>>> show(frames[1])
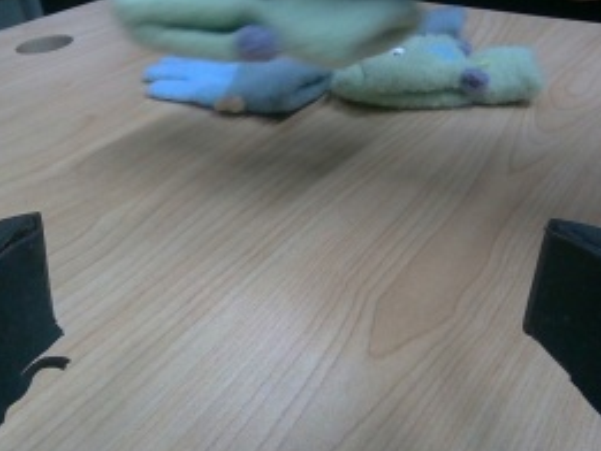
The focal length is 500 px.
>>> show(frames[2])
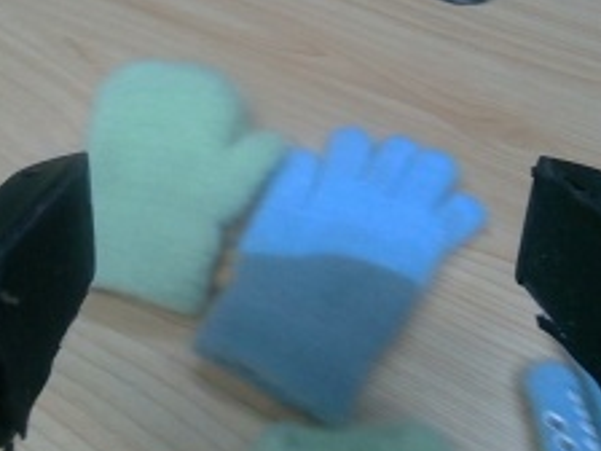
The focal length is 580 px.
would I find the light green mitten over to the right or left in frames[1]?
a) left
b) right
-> b) right
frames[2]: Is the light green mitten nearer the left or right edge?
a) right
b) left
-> b) left
